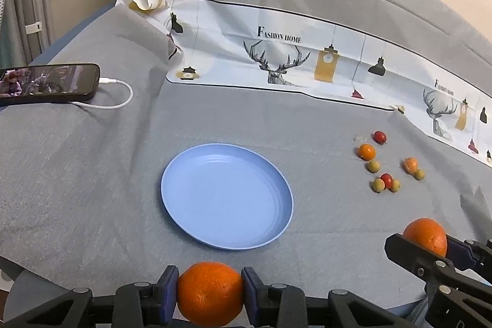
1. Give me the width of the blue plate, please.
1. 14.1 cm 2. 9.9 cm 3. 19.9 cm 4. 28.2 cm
3
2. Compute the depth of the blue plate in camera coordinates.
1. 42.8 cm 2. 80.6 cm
1
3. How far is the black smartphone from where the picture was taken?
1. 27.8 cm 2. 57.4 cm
1
